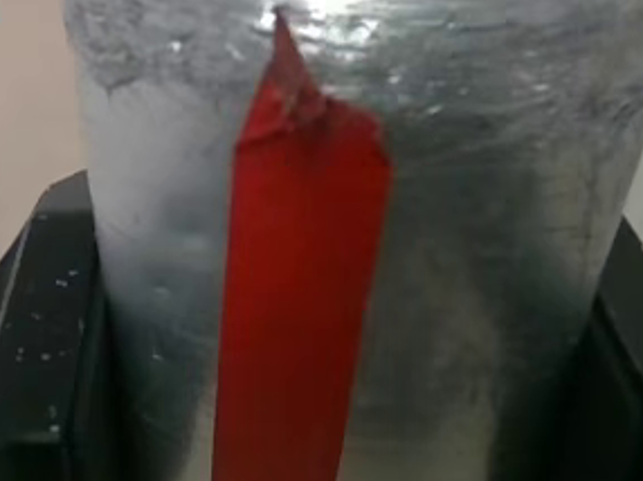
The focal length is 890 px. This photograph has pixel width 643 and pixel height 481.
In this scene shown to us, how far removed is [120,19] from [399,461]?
0.037m

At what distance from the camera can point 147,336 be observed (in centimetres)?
6.5

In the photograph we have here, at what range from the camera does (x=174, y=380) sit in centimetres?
6.5

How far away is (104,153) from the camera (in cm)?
6.0

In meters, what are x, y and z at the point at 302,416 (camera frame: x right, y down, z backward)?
(-0.001, 0.012, -0.062)

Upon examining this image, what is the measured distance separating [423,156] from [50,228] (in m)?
0.033

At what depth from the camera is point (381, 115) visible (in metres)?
0.054

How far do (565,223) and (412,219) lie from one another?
1.1 centimetres

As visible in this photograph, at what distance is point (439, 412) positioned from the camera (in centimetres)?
6.4

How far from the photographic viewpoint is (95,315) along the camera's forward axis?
0.217 feet

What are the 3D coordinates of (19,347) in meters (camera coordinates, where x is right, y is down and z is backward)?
(-0.021, 0.008, -0.062)

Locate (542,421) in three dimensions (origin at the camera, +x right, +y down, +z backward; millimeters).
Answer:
(17, 14, -72)

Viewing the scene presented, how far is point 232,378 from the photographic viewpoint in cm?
6.0

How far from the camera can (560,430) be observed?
7.4cm

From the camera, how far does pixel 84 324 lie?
0.211ft
